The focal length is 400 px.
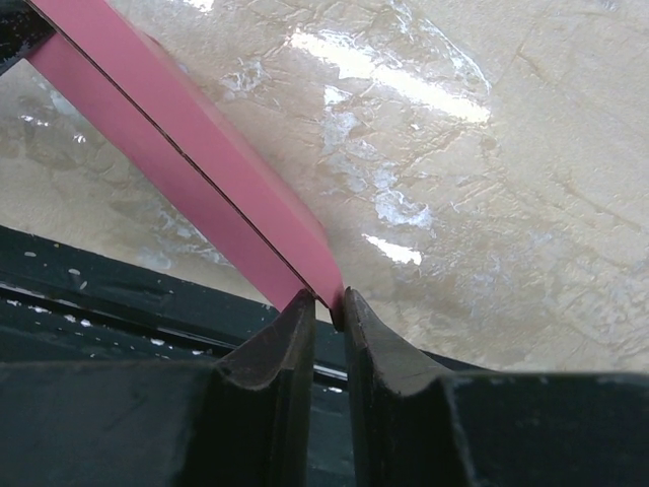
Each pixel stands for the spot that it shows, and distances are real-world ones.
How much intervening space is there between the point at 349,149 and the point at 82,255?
16.5 cm

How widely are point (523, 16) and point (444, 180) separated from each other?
0.294 ft

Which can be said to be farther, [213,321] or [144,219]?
[213,321]

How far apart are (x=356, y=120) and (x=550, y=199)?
0.402 feet

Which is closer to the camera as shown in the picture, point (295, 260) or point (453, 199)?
point (295, 260)

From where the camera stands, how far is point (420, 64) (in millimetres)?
204

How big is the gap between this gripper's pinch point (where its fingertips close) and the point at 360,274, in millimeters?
89

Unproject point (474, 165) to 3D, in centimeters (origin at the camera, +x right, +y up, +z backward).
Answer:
(7.9, 4.7, -22.2)

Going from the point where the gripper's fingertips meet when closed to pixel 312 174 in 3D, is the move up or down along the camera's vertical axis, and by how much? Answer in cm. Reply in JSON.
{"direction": "up", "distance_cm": 5.9}

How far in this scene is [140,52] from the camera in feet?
0.397

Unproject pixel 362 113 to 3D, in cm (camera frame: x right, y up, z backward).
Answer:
(1.6, 7.2, -20.9)

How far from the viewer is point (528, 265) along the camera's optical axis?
0.243 m

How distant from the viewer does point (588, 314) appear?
0.257 meters

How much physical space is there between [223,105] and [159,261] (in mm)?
94

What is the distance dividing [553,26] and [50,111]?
0.850 ft

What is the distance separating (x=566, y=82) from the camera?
0.695 feet

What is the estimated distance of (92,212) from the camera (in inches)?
8.44

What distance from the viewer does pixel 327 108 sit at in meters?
0.207

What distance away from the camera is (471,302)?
248mm

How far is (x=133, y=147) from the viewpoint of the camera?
130 millimetres

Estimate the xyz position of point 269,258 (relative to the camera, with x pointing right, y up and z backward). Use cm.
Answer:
(-2.3, -0.3, -14.4)

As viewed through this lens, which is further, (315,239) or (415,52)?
(415,52)

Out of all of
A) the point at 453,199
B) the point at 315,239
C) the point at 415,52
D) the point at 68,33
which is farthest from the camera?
the point at 453,199

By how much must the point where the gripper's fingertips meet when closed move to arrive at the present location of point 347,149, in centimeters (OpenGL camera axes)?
(0.9, 7.1, -6.5)

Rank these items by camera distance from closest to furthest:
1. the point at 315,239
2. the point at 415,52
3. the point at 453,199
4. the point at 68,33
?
1. the point at 68,33
2. the point at 315,239
3. the point at 415,52
4. the point at 453,199

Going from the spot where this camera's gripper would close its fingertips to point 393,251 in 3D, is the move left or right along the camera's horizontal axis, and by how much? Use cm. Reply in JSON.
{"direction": "right", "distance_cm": 3.7}

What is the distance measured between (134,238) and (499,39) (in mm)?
222
